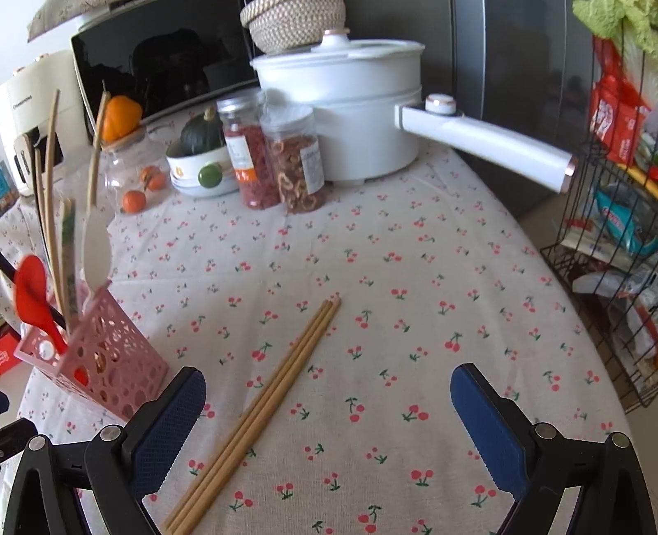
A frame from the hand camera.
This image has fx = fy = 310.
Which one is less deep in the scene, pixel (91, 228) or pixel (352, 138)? Pixel (91, 228).
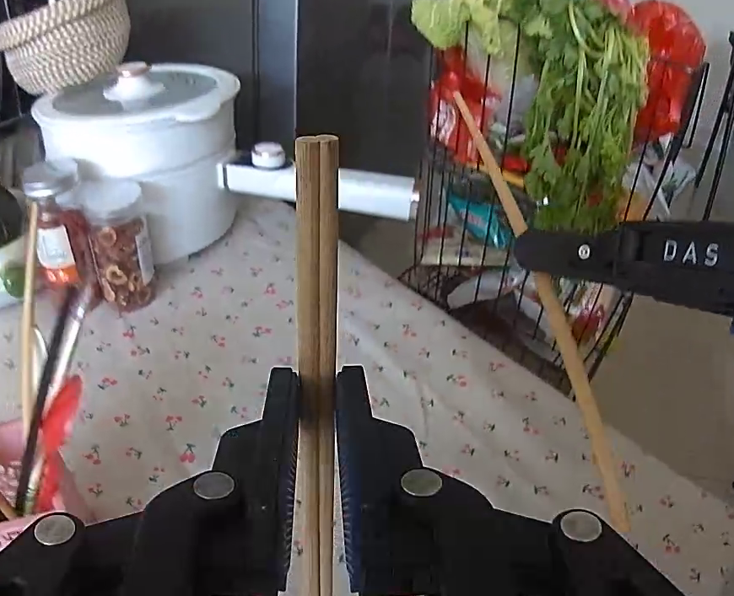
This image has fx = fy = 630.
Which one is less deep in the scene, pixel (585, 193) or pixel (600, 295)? Pixel (585, 193).
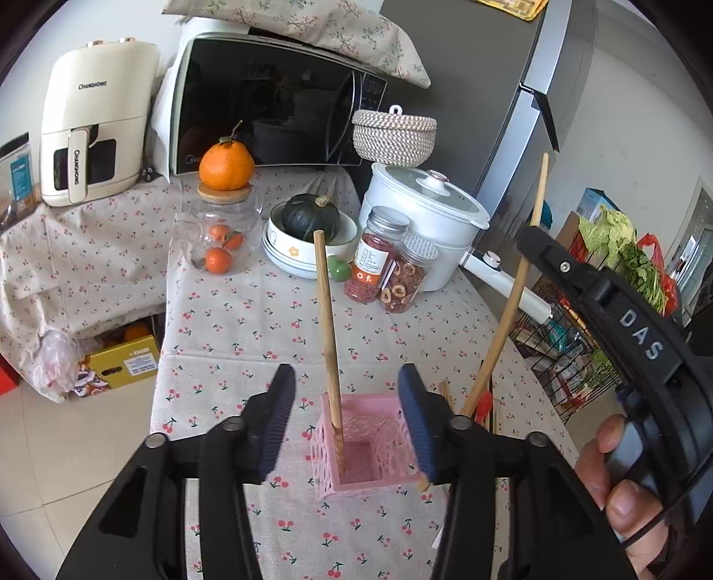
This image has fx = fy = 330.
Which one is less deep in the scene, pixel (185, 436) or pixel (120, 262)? Pixel (185, 436).
